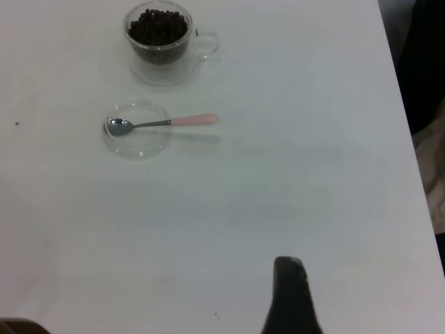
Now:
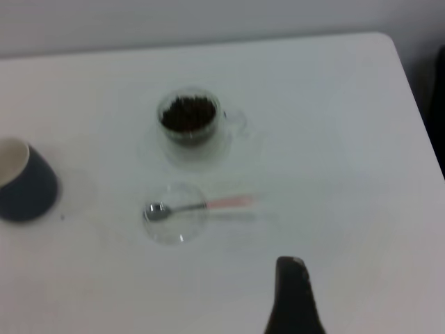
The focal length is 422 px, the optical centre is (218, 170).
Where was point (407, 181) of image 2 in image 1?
[369, 119]
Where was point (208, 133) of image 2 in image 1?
[178, 50]
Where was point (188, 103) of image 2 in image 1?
[158, 16]
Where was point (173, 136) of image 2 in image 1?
[139, 46]
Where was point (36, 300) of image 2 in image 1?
out of view
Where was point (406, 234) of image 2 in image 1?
[362, 167]
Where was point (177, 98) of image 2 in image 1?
[147, 10]
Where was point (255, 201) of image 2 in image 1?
[220, 125]
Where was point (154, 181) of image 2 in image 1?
[117, 97]
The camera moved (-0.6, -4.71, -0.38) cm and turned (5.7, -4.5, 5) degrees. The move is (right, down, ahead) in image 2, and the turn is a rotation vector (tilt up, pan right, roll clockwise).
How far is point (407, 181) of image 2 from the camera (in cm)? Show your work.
Match in image 1: (369, 119)
Lens distortion: small
Corrected for the turn = (369, 119) rotated by (-5.7, 4.5, -5) degrees = (403, 146)
Shift in y = 146 - 181 = -35 px
Pixels from centre = 146 - 170 = -24 px
Depth = (focal length · move down - pixels from centre · move ahead) / shift = (422 · (-4.71) - (-24) · (-0.38)) / (-35) = (-1987.62 - 9.12) / (-35) = -1996.74 / (-35) = 57.0 cm
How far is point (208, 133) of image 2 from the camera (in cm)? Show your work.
Match in image 1: (178, 50)
Lens distortion: small
Corrected for the turn = (178, 50) rotated by (-5.7, 4.5, -5) degrees = (204, 97)
Shift in y = 97 - 133 = -36 px
Pixels from centre = 97 - 170 = -73 px
Depth = (focal length · move down - pixels from centre · move ahead) / shift = (422 · (-4.71) - (-73) · (-0.38)) / (-36) = (-1987.62 - 27.74) / (-36) = -2015.36 / (-36) = 56.0 cm
